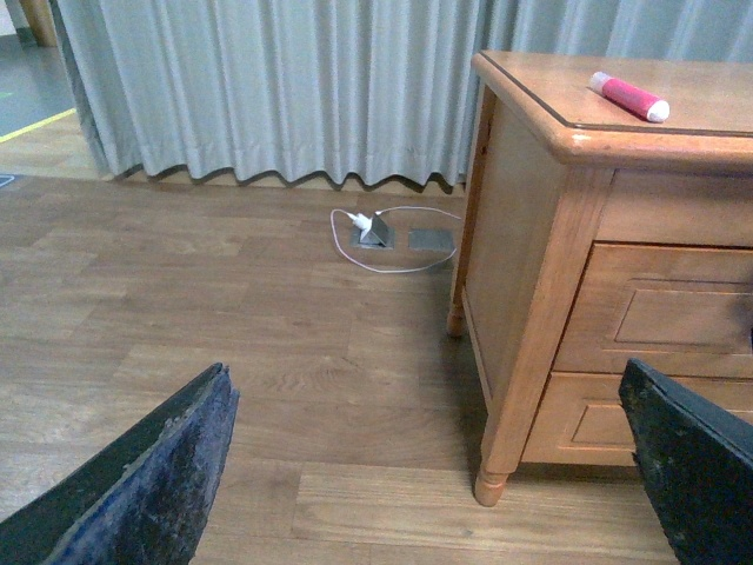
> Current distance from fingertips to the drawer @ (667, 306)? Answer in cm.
About 41.8 cm
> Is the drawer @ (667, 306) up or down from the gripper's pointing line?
Down
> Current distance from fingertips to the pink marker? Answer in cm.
About 36.0 cm
